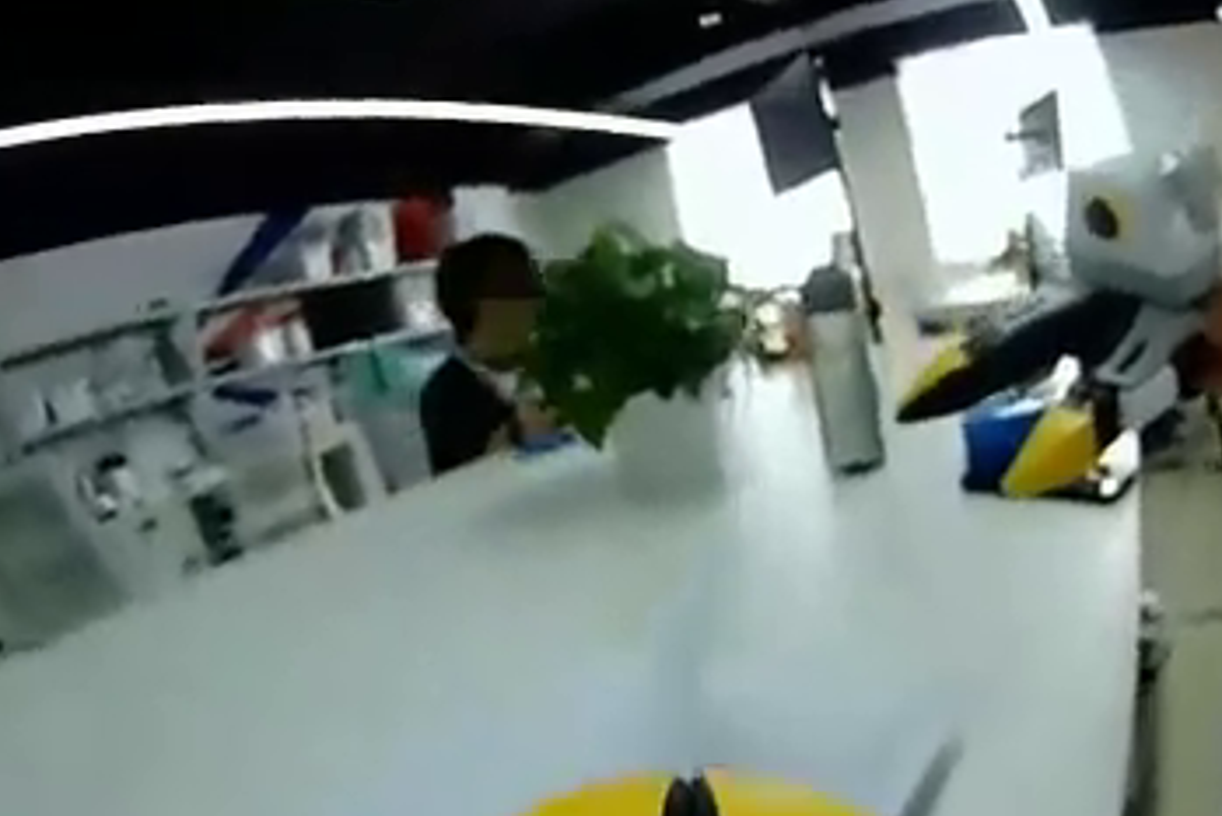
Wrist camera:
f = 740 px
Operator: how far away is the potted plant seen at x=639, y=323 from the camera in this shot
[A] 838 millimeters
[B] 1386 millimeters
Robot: A
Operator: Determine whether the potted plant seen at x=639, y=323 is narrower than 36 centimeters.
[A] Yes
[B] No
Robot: A
